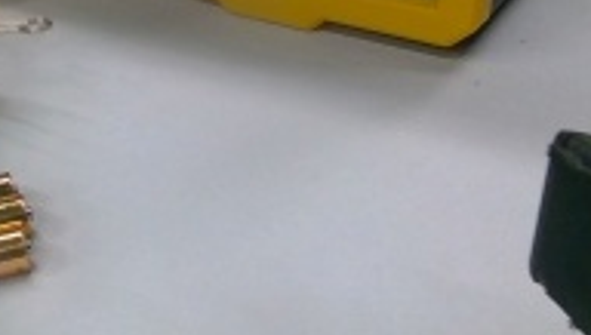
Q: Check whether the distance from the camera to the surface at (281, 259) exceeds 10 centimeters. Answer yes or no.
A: Yes
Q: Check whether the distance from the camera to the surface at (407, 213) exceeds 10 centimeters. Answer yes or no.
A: Yes
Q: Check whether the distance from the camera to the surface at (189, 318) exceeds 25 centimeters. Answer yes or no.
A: No
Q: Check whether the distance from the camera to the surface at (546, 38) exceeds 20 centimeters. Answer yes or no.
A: Yes
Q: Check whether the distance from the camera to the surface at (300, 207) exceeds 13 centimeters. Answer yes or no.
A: Yes
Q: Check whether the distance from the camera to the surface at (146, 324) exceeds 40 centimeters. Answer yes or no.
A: No
